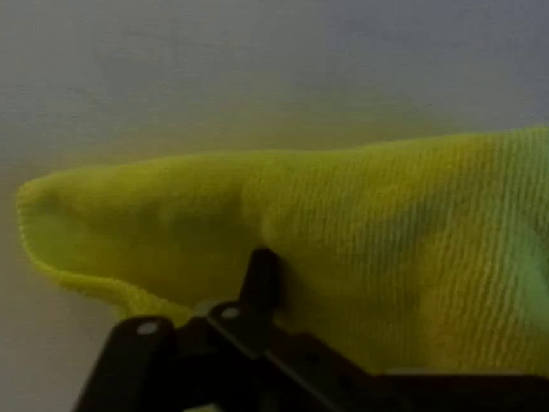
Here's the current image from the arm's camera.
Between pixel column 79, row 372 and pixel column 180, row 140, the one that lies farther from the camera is pixel column 79, row 372.
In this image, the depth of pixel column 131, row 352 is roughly 102 millimeters.
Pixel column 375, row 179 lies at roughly 130 millimeters from the camera.
